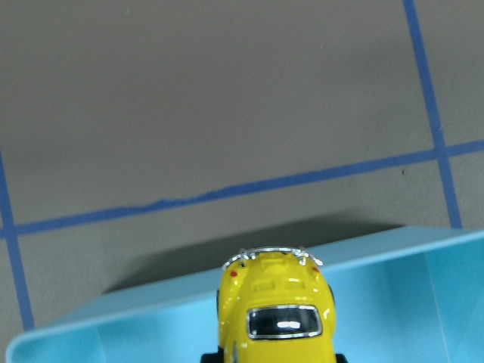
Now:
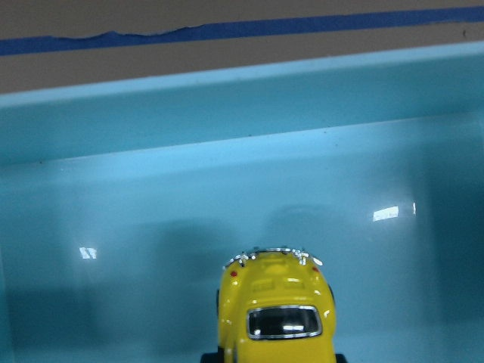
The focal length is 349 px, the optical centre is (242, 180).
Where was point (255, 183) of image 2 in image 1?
hidden
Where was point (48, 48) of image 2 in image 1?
[121, 215]
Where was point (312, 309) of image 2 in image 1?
moved
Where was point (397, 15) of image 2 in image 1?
[355, 166]
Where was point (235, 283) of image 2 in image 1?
moved
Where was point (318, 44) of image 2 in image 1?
[303, 192]
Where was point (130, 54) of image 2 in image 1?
[177, 213]
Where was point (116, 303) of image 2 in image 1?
out of view
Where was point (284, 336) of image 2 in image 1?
moved
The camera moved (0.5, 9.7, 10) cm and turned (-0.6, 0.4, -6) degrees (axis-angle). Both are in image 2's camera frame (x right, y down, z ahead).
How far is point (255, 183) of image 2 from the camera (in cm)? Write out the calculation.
In image 1: hidden, so can't triangulate
Estimated depth ~ 21.5 cm
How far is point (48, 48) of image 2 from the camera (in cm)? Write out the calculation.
In image 1: (121, 215)
Lens distortion: small
Without the rotation = (121, 215) rotated by (0.6, -0.4, 6) degrees = (116, 198)
Shift in y = 198 - 48 = 150 px
Pixels from centre = 198 - 180 = 18 px
Depth = (focal length * move down - pixels from centre * move ahead) / shift = (349 * 9.7 - 18 * 10) / 150 = (3385.3 - 180) / 150 = 3205.3 / 150 = 21.4 cm
